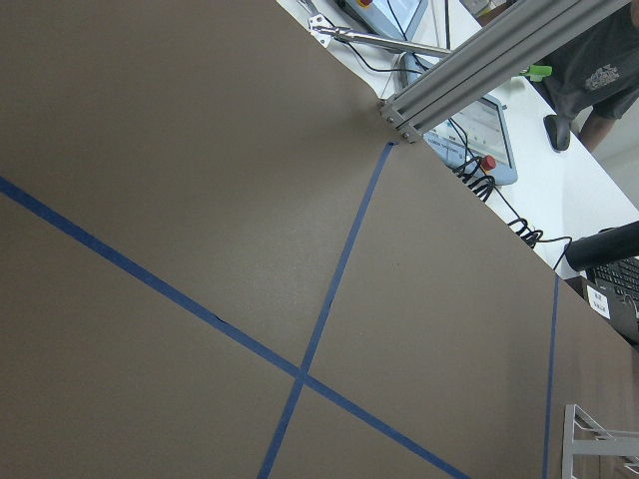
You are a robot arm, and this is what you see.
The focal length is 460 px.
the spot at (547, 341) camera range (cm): 71.0
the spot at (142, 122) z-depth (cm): 42.3
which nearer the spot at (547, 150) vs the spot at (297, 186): spot at (297, 186)
